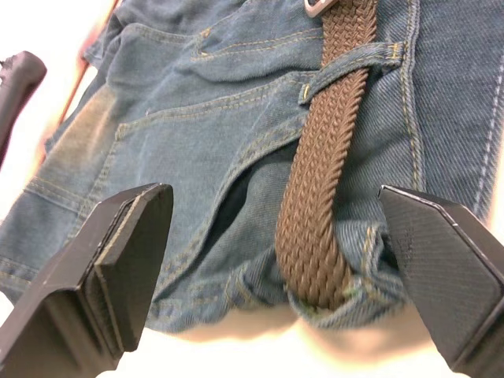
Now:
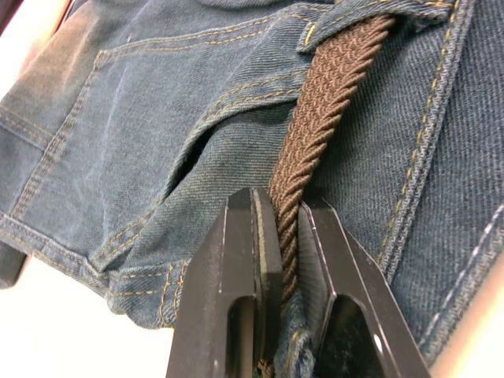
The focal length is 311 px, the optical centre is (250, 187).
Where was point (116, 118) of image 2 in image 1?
[147, 176]
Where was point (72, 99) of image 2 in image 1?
[99, 166]
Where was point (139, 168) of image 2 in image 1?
[175, 212]
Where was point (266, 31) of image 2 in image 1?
[270, 94]
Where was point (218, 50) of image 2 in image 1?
[230, 112]
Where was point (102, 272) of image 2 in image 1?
[153, 302]
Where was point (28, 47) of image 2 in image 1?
[45, 129]
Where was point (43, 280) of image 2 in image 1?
hidden
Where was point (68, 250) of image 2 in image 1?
hidden
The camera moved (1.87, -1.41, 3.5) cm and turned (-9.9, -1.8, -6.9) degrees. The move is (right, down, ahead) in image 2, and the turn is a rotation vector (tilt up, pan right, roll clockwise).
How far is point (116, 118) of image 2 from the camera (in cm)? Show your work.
In image 1: (147, 176)
Lens distortion: small
Without the rotation = (147, 176) rotated by (9.9, 1.8, 6.9) degrees = (161, 110)
Parallax in x = 161 − 116 = 45 px
Pixels from centre = 161 − 250 = -89 px
Depth = (focal length × move right − pixels from centre × move ahead) ÷ parallax = (311 × 1.87 − (-89) × 3.5) ÷ 45 = (581.57 − (-311.5)) ÷ 45 = 893.07 ÷ 45 = 19.8 cm
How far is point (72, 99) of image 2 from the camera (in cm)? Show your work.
In image 1: (99, 166)
Lens distortion: small
Without the rotation = (99, 166) rotated by (9.9, 1.8, 6.9) degrees = (113, 94)
Parallax in x = 113 − 72 = 41 px
Pixels from centre = 113 − 250 = -137 px
Depth = (focal length × move right − pixels from centre × move ahead) ÷ parallax = (311 × 1.87 − (-137) × 3.5) ÷ 41 = (581.57 − (-479.5)) ÷ 41 = 1061.07 ÷ 41 = 25.9 cm
